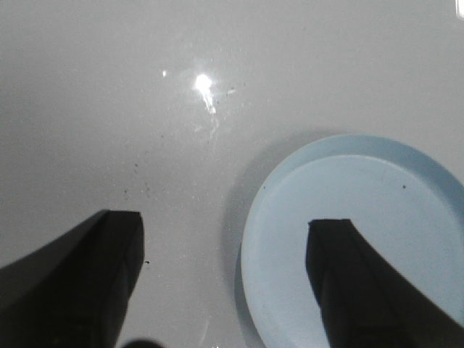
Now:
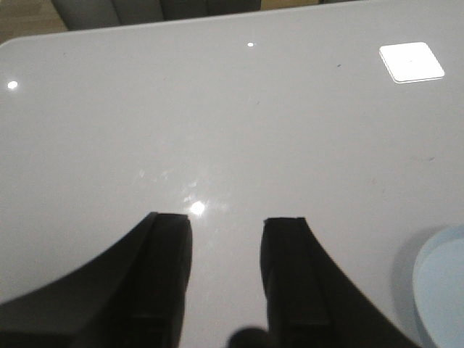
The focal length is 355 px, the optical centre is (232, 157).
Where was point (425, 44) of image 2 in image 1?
out of view
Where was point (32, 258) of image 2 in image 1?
[23, 66]
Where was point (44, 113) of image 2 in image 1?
out of view
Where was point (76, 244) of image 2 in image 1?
[92, 68]
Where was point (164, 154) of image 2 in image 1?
out of view
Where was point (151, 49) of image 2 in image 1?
out of view
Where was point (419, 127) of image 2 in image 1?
out of view
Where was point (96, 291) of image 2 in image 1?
on the gripper
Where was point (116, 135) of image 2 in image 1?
out of view
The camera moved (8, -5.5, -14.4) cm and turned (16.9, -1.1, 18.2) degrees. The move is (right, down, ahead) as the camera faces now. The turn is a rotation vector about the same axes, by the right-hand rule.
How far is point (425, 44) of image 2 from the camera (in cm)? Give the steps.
Match in image 1: out of view, so can't triangulate
Depth: about 63.2 cm
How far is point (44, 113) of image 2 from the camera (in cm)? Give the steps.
Match in image 1: out of view, so can't triangulate
Depth: about 57.2 cm
